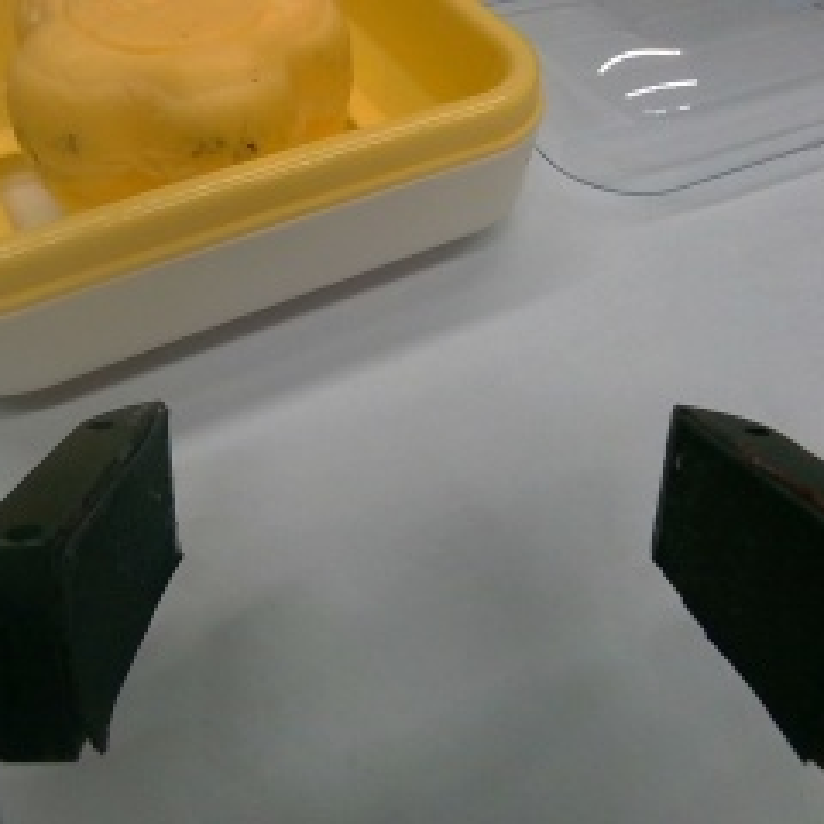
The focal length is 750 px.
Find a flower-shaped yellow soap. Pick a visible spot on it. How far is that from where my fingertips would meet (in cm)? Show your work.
Where the fingertips would meet: pixel (407, 462), depth ≈ 11.4 cm
Flower-shaped yellow soap: pixel (163, 87), depth ≈ 12.1 cm
Forward = object depth − fingertip depth = 12.1 − 11.4 = 0.7 cm
Right of the fingertips ≈ -3.9 cm
Down from the fingertips ≈ -6.0 cm
Straight-line distance = √(forward² + right² + down²) = √(0.7² + (-3.9)² + (-6.0)²) = 7.2 cm
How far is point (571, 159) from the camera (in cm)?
18.3
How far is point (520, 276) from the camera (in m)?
0.16
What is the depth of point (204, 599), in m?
0.12
